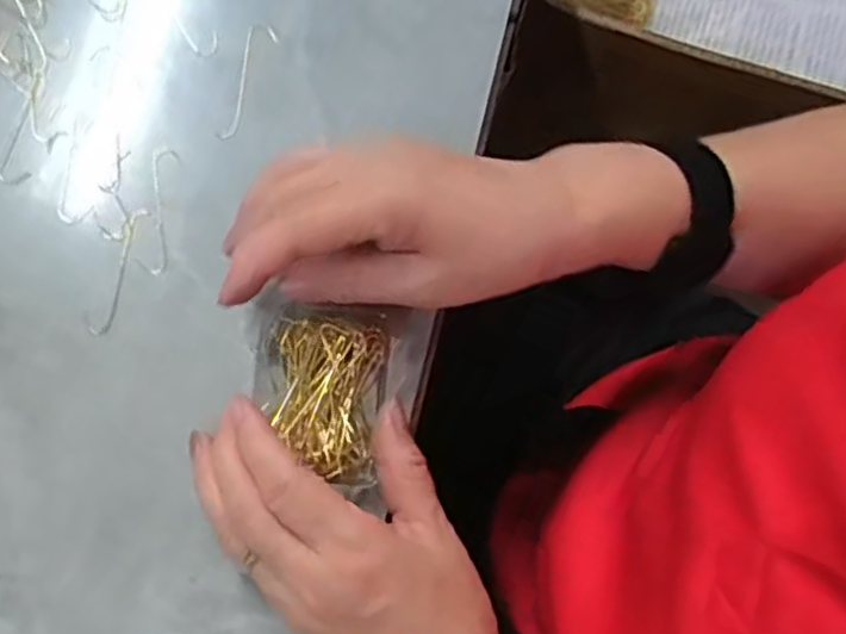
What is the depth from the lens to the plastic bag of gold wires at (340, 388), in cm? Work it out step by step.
Edges: (370, 306), (333, 485)
True size across the view ≈ 7.9 cm
Size in the image = √((370 − 333)² + (485 − 306)²) = 183 px
Focal length ≈ 780 px
Depth = focal length × true size / size in the image = 780 × 7.9 / 183 = 33.7 cm
